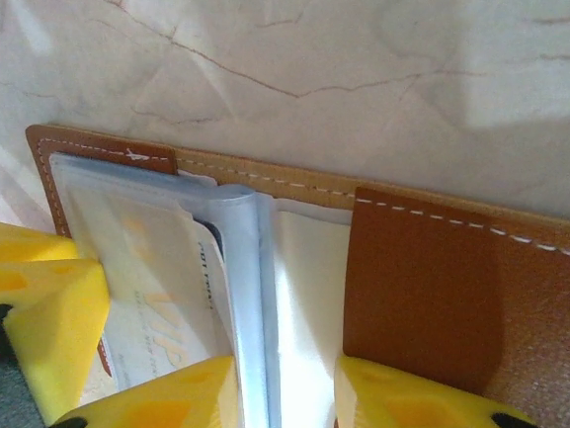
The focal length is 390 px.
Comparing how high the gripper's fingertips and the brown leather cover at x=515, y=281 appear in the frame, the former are lower.
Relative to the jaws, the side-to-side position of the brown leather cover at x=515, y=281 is 3.6 centimeters right.
